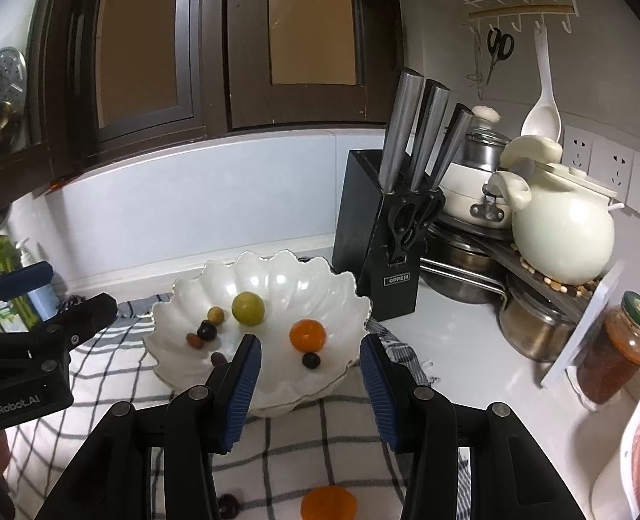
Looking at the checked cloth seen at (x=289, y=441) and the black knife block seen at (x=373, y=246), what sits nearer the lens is the checked cloth.
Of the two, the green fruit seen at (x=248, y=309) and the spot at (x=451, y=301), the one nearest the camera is the green fruit seen at (x=248, y=309).
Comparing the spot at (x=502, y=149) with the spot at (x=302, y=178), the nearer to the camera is the spot at (x=502, y=149).
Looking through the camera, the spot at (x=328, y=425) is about twenty-five centimetres away.
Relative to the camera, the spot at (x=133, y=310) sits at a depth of forty centimetres.
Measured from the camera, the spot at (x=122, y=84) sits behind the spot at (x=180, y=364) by nine centimetres.
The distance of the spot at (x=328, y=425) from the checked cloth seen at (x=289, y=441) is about four centimetres.
